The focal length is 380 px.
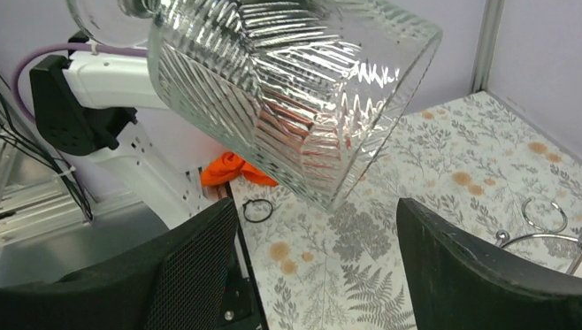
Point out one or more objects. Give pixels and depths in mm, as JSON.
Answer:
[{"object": "bowl", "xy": [284, 72], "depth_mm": 100}]

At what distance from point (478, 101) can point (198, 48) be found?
99.5cm

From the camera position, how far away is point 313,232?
73.9 centimetres

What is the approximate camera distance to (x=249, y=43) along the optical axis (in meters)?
0.103

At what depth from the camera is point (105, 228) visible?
2.735ft

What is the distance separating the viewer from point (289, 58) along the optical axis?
100mm

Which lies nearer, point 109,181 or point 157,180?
point 157,180

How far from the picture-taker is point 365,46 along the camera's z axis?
0.096 metres

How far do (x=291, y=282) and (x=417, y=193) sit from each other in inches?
12.27

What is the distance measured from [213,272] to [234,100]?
51 mm

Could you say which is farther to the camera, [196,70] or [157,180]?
[157,180]

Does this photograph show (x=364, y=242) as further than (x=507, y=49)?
No

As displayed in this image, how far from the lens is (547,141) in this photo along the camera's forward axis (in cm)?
81.3

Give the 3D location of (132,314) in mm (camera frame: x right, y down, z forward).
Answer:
(-27, 26, 68)

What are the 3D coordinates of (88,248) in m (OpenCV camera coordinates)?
(-0.407, 0.168, 0.803)

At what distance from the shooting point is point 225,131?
120 mm

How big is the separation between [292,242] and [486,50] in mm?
694

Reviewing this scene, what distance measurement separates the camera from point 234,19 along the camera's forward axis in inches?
4.14
